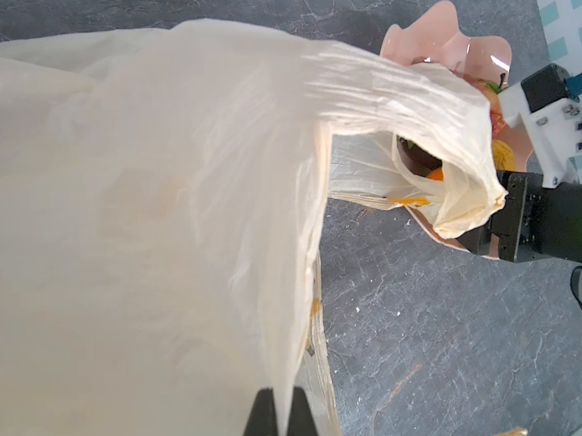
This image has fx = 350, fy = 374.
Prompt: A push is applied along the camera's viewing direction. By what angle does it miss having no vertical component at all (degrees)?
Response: 62

